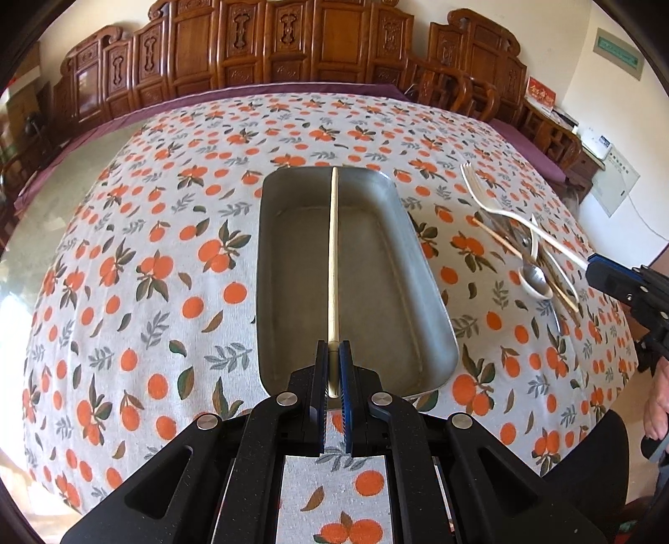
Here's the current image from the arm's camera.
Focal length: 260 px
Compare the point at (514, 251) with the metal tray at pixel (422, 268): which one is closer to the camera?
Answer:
The metal tray at pixel (422, 268).
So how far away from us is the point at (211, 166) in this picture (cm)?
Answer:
30.8 centimeters.
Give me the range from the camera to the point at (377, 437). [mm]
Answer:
67 millimeters.
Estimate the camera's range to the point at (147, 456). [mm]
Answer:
126 millimeters.
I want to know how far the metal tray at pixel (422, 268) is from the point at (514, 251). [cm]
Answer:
18.7 centimeters.
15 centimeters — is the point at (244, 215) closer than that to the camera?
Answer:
Nope.
